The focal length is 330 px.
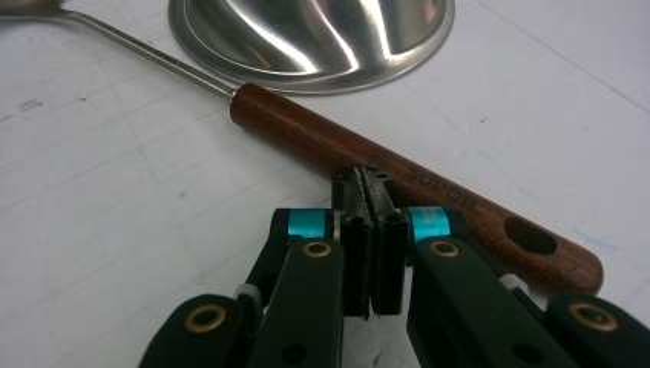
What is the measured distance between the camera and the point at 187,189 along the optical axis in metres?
0.116

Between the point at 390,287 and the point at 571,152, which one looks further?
the point at 571,152

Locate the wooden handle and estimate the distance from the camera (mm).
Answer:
[407,184], 92 mm

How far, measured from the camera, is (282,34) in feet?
0.484

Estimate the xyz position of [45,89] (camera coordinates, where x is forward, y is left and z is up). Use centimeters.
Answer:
(14.1, 11.9, 4.0)

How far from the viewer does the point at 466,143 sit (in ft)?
0.415

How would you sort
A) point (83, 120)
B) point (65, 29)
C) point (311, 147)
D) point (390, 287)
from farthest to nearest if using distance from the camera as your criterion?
point (65, 29) > point (83, 120) > point (311, 147) > point (390, 287)

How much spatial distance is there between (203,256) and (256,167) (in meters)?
0.036

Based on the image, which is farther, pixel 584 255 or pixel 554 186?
pixel 554 186

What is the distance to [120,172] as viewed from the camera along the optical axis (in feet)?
0.393

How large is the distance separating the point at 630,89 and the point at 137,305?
0.673ft

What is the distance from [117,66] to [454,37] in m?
0.156

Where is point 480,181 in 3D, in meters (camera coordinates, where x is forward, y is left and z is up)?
(0.118, -0.055, 0.001)

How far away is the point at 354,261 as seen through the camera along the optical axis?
74mm

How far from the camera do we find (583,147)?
0.125m

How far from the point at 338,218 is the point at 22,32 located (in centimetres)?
18.7

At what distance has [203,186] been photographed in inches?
4.60

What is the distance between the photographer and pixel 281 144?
0.390ft
